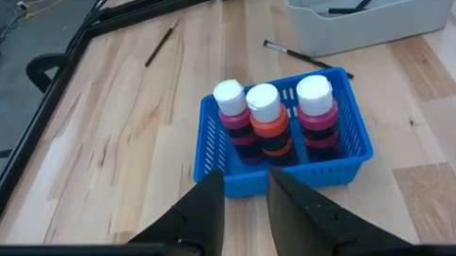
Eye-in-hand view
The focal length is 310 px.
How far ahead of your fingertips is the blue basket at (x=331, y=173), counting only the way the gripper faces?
13.7 centimeters.
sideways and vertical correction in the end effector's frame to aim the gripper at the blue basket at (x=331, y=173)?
8.4 centimeters to the right and 6.9 centimeters down.
